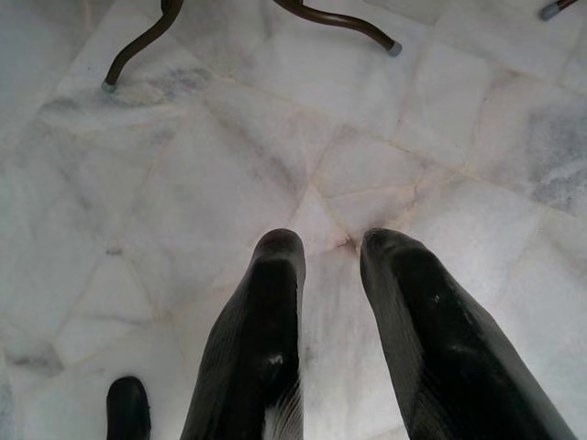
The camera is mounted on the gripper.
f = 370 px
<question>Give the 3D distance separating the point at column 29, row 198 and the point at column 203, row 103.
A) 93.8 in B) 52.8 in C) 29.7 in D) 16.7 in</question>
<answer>D</answer>
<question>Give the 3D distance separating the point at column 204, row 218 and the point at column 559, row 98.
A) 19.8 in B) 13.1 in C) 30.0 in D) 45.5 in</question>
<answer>C</answer>
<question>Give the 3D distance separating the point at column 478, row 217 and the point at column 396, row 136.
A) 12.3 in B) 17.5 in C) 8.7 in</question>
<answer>C</answer>
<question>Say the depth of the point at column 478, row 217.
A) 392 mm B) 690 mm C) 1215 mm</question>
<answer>B</answer>
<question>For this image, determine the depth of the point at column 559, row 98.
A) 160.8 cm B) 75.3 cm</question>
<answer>B</answer>
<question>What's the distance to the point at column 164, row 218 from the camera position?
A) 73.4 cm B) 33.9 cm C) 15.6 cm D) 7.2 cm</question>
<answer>A</answer>
